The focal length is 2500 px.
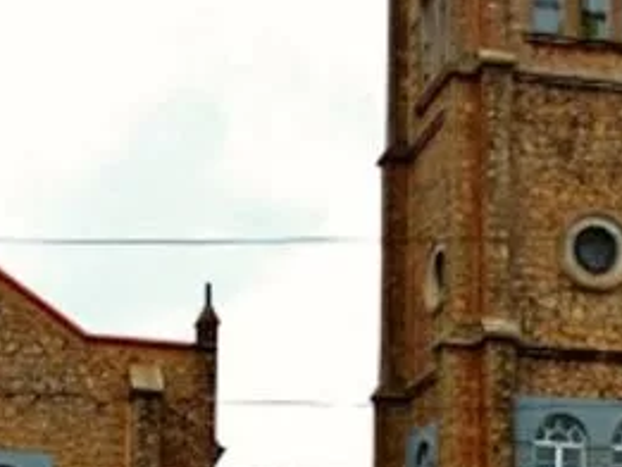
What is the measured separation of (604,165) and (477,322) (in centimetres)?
332

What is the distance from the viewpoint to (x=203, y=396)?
118ft

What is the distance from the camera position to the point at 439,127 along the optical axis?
122ft

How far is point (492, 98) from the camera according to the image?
117 ft

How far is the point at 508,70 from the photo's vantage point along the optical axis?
117ft

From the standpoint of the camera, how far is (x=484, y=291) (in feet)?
115

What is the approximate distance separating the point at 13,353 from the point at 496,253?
23.0 ft

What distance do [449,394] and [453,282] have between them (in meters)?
1.74

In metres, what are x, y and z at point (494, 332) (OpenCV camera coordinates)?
(2.55, 1.38, 34.71)

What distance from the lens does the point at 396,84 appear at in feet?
130

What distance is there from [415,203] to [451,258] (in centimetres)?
302

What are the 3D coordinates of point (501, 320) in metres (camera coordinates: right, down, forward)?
(2.67, 1.22, 34.97)

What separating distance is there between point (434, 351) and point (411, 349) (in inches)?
84.3

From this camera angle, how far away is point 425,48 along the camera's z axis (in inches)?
1541

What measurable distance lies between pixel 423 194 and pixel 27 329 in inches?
260

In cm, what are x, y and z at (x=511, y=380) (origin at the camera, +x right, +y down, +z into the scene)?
(279, 204, 3477)

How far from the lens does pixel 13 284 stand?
117 ft

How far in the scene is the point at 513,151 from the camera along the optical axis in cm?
3588
